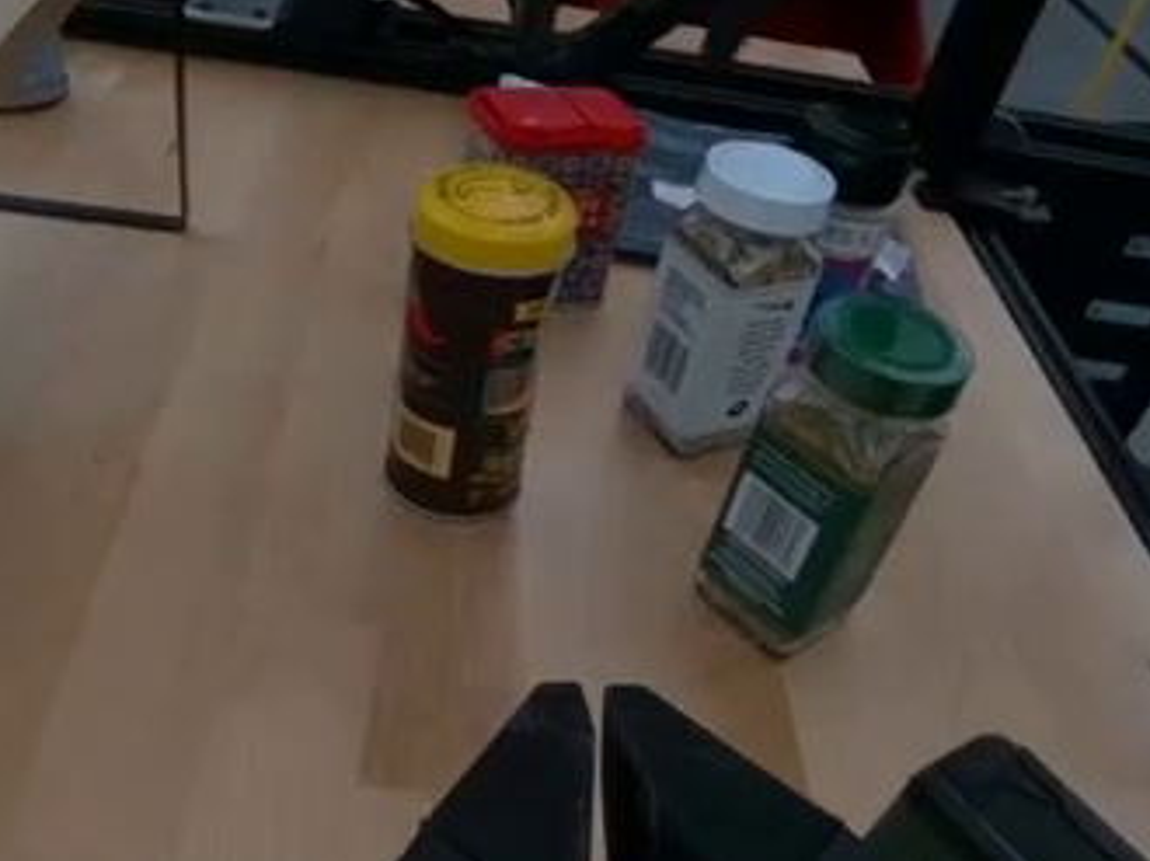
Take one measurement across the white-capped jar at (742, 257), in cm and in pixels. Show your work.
Physical span ≈ 11.2 cm
Endpoints: (671, 449), (784, 148)
Apparent span = sqrt((784 - 671)^2 + (449 - 148)^2) = 322 px
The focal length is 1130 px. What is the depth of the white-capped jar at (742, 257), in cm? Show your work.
Distance from the camera = focal length * physical span / apparent span = 1130 * 11.2 / 322 = 39.3 cm
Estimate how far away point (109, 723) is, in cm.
30.7
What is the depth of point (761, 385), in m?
0.417
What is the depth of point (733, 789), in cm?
8.1
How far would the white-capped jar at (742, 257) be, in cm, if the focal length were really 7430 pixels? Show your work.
Distance from the camera = focal length * physical span / apparent span = 7430 * 11.2 / 322 = 258.4 cm
